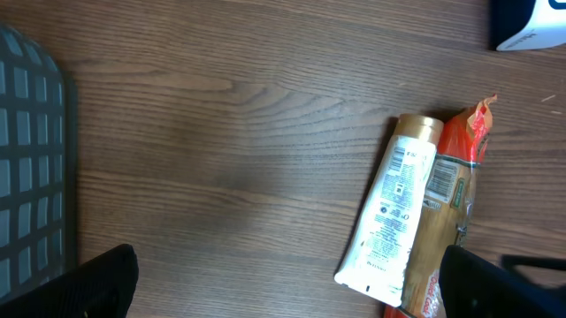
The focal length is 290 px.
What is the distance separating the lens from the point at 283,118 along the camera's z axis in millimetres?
333

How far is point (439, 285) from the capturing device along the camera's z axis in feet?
0.28

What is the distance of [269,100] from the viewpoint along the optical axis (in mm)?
330

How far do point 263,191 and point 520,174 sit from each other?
328mm

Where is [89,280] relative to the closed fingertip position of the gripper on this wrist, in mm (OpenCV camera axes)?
(-49, -3, -22)

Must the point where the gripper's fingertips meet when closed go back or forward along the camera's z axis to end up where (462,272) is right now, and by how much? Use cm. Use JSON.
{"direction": "back", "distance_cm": 2.1}

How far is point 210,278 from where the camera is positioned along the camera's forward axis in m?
0.34

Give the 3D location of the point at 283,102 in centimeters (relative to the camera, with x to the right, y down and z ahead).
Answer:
(-0.1, -6.6, 33.2)

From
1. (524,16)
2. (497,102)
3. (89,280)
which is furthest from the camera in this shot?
(497,102)

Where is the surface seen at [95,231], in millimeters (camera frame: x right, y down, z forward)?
(-215, 82, 325)

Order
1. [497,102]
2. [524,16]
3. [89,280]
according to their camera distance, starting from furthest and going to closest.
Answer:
[497,102], [524,16], [89,280]

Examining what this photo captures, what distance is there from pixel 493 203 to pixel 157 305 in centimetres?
43.3

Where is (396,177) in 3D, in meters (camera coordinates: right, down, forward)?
(0.122, 0.019, 0.311)

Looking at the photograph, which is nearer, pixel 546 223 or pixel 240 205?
pixel 240 205

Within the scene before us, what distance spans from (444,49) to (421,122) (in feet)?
0.37

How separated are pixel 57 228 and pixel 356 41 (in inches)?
14.76

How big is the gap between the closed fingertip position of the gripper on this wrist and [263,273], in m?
0.27

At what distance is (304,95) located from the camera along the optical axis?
333mm

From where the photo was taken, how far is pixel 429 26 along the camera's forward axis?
13.40 inches

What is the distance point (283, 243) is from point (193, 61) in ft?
0.77

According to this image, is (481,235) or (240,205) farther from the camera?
(481,235)

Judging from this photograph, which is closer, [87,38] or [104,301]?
[104,301]

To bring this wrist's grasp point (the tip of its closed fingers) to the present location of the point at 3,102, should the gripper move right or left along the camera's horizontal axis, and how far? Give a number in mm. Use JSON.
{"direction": "left", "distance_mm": 199}

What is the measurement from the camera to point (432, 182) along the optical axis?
31.2 cm

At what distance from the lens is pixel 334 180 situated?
0.34 meters

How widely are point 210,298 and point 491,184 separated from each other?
0.38 metres

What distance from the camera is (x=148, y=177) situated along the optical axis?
325 mm
